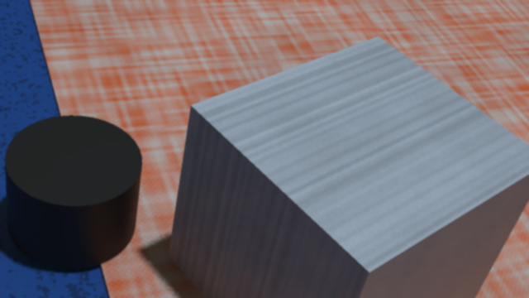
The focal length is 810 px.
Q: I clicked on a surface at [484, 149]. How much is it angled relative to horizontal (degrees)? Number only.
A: 0
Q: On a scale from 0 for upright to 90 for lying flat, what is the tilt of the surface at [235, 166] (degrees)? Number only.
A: 0
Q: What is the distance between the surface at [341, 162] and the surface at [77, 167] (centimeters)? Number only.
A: 8
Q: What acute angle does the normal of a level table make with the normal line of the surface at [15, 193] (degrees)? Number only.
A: 90
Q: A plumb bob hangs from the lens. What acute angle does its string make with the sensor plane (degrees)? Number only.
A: 40
